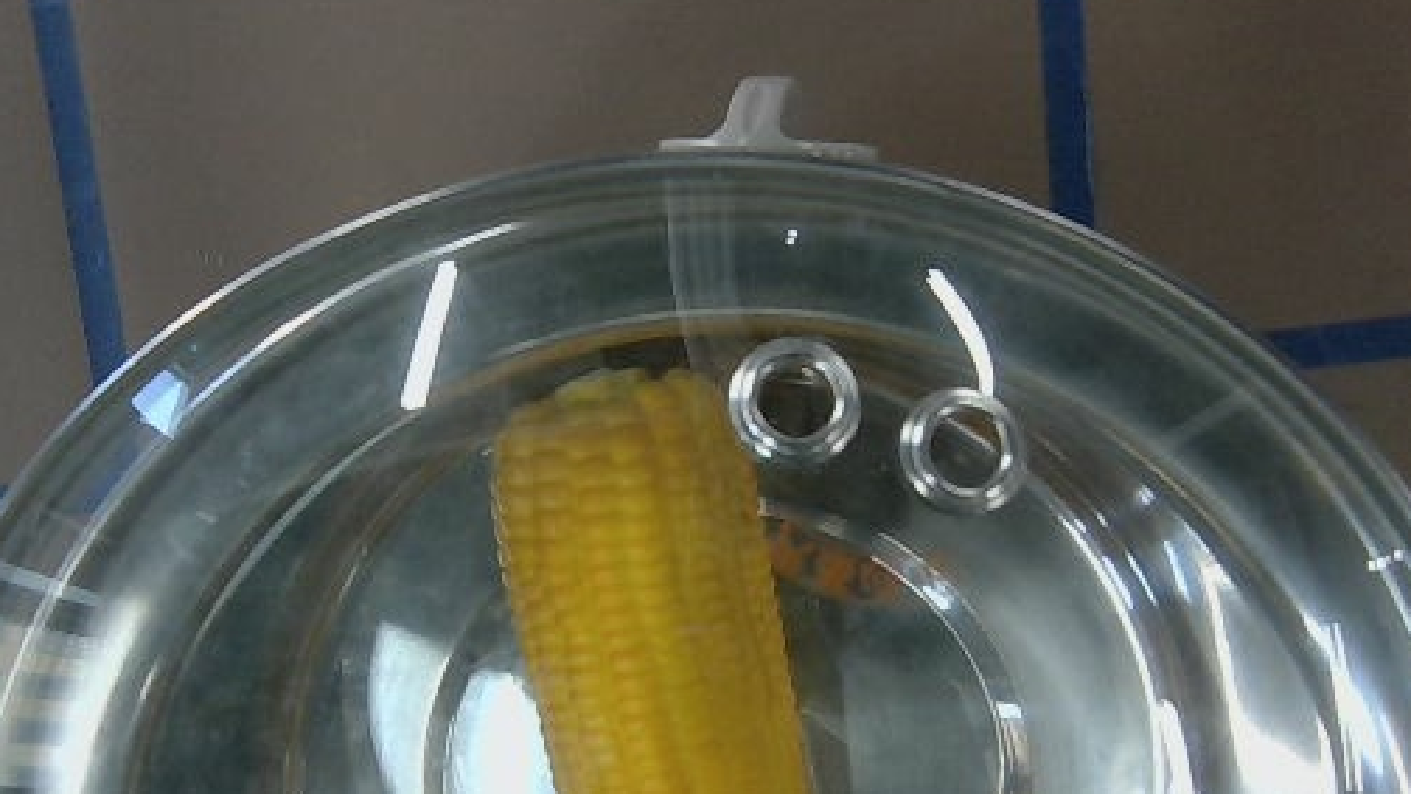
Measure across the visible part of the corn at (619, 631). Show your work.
Physical size ~ 4.8 cm
Opposite edges: (523, 649), (774, 603)
Size in pixels = sqrt((774 - 523)**2 + (649 - 603)**2) = 255 px
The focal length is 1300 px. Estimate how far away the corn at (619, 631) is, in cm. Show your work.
Depth = focal length * physical size / size in pixels = 1300 * 4.8 / 255 = 24.5 cm
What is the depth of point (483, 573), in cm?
27.0
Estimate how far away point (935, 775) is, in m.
0.285
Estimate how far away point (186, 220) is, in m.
0.322
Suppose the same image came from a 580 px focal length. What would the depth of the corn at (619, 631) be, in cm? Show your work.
Depth = focal length * physical size / size in pixels = 580 * 4.8 / 255 = 10.9 cm
